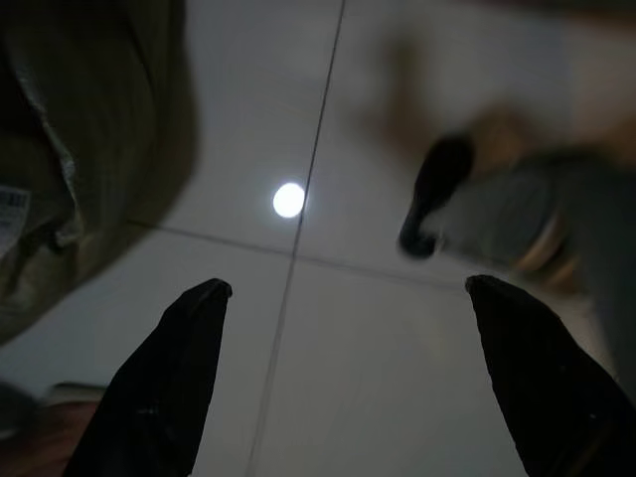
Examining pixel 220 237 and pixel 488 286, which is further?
pixel 220 237

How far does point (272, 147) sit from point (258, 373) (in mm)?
371

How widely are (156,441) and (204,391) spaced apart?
2.1cm

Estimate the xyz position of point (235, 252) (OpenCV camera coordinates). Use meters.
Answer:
(-0.136, 0.028, 0.632)

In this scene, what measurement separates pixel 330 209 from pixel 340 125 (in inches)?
4.90

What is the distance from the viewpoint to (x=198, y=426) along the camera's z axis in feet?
0.28

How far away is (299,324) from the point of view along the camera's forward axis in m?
0.66

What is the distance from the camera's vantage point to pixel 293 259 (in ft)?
2.08

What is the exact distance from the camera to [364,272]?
0.64 m

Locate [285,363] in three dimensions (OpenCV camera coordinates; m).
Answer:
(-0.061, 0.213, 0.671)

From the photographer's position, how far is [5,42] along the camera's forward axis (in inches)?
10.82

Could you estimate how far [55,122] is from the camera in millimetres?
302

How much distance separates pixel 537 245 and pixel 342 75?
1.377ft

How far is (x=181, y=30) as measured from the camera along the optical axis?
55.1cm

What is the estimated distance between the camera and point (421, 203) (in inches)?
22.16

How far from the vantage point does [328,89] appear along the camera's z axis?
579mm

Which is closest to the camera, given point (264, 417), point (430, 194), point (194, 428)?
point (194, 428)

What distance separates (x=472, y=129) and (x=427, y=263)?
0.21m

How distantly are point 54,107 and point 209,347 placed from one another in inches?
11.92

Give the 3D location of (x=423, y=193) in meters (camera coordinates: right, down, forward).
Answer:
(0.142, -0.059, 0.564)

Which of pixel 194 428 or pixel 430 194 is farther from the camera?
pixel 430 194

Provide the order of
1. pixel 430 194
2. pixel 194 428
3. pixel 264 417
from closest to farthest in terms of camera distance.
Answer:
1. pixel 194 428
2. pixel 430 194
3. pixel 264 417

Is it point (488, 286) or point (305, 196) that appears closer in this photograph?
point (488, 286)
